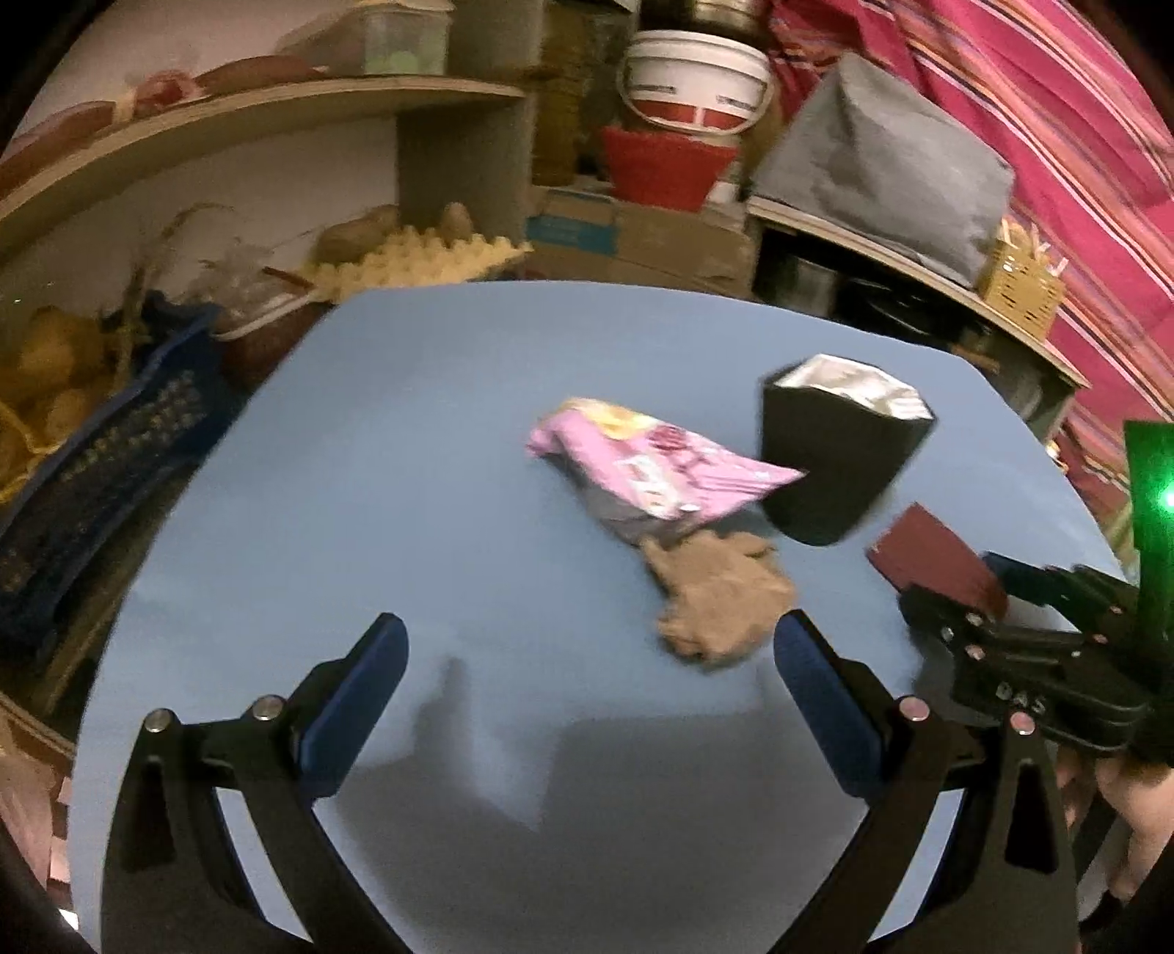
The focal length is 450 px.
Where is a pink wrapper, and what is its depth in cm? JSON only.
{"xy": [646, 475], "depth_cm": 16.6}
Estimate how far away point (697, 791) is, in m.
0.117
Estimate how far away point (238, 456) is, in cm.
20.6
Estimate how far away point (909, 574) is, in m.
0.171
